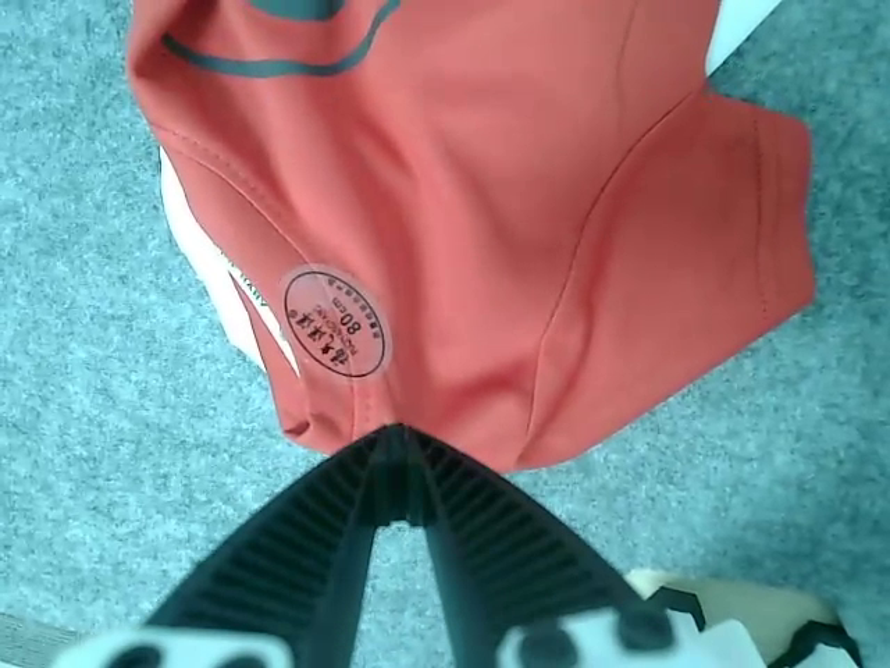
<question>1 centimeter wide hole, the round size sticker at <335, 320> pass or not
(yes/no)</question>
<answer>no</answer>
